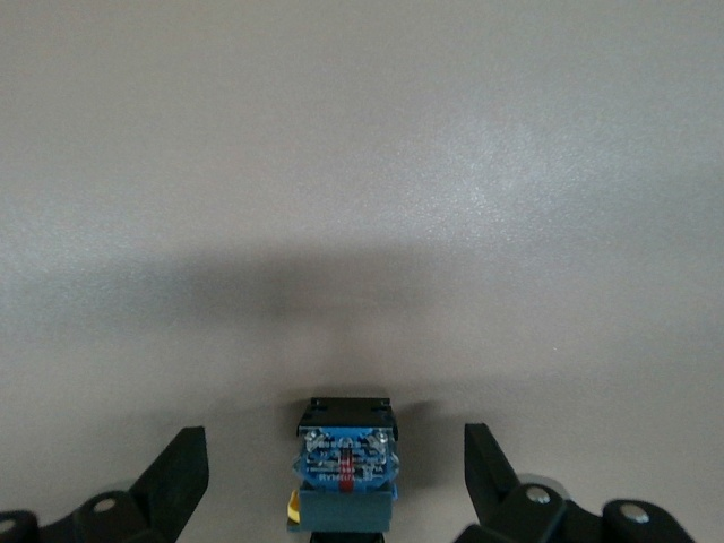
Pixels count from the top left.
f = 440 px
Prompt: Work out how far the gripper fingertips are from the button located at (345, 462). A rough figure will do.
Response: 2 cm

